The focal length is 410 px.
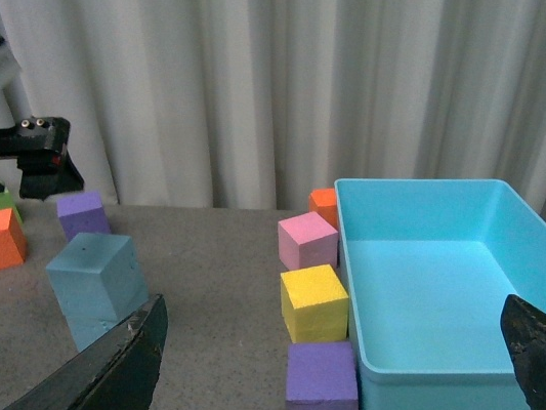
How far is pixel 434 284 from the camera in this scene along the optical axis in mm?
513

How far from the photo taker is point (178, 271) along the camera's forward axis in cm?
55.8

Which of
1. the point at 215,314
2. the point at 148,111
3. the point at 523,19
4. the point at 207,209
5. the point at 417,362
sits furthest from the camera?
the point at 207,209

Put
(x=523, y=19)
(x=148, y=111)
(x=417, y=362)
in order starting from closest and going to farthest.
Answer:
(x=417, y=362) → (x=523, y=19) → (x=148, y=111)

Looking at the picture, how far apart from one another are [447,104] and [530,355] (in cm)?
64.2

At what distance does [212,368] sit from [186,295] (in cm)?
12.0

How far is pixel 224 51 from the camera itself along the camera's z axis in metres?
0.606

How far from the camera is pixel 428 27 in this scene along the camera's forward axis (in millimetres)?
551

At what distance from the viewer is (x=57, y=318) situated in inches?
19.26

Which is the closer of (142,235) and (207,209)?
(142,235)

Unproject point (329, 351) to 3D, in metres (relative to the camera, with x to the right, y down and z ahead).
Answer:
(0.050, 0.129, 0.355)

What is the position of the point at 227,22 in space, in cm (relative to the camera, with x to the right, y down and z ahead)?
(-6.2, -25.5, 57.5)

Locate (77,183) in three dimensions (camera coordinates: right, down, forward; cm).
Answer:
(-16.4, -1.7, 34.9)

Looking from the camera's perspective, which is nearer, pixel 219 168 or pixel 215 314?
pixel 215 314

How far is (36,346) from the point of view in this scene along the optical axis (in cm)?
45.2

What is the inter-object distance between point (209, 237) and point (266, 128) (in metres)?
0.192

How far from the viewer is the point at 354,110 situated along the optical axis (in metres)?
0.668

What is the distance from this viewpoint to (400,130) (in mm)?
643

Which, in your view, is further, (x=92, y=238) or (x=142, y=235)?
(x=142, y=235)

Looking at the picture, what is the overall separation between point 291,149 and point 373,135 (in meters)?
0.141

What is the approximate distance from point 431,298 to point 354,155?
300mm

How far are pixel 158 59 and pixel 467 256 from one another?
52.1 centimetres

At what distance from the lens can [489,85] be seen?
1.974 ft
